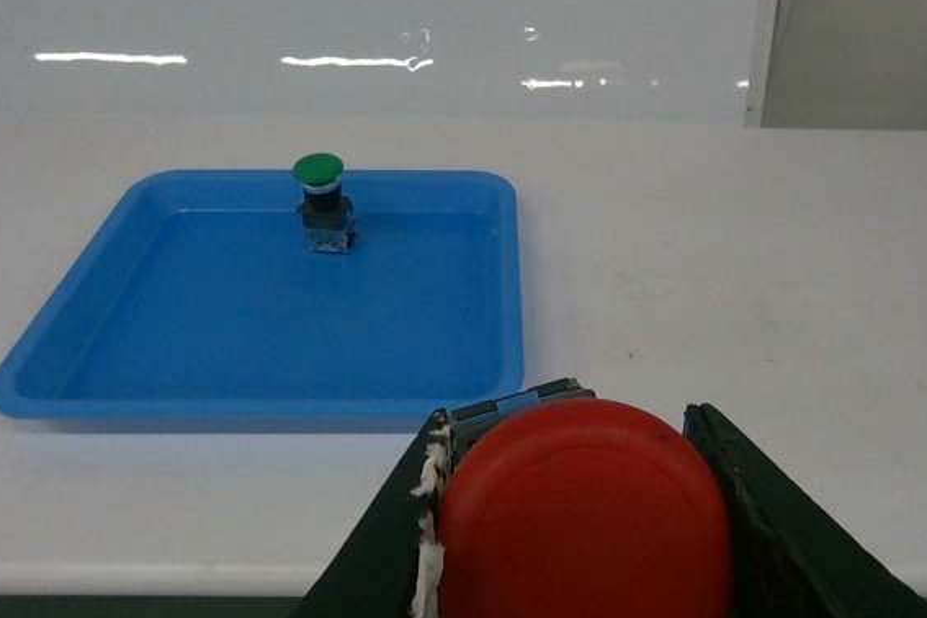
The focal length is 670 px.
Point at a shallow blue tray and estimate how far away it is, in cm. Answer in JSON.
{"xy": [483, 367], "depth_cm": 44.0}
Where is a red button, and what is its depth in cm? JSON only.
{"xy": [584, 530], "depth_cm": 7.6}
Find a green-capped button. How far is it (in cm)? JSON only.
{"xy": [316, 187], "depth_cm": 47.9}
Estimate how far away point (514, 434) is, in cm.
7.9
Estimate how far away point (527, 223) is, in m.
0.566
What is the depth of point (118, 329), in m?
0.459
